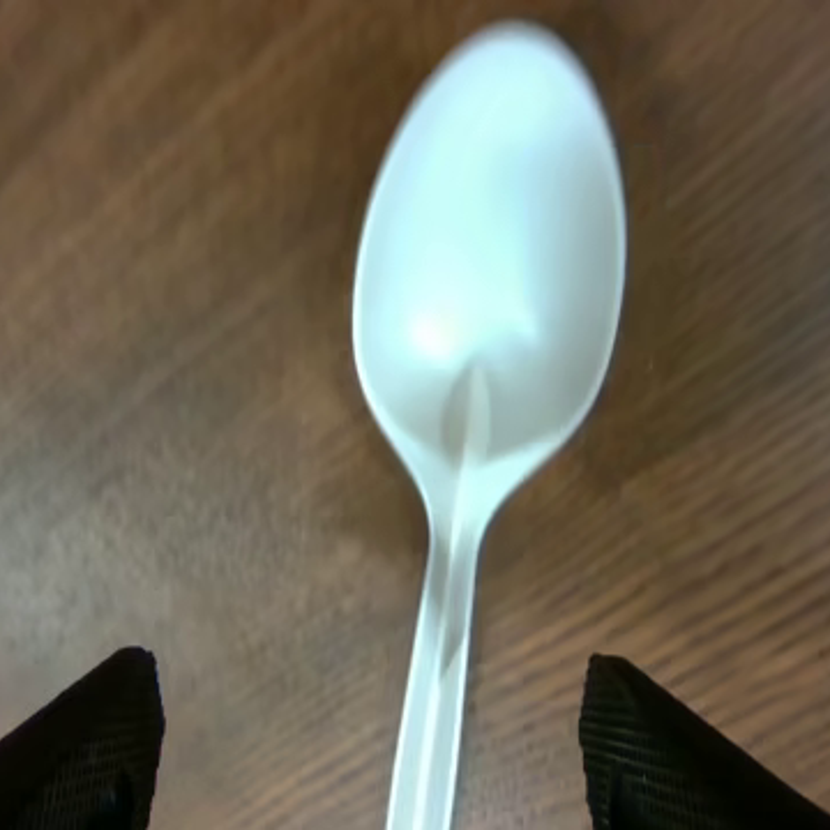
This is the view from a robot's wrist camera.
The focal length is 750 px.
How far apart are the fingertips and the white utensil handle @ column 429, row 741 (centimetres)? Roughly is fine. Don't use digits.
five centimetres
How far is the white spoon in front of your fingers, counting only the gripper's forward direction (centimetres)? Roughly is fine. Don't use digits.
four centimetres
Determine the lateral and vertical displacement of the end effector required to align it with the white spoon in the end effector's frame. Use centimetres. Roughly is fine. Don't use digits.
right: two centimetres, then up: five centimetres
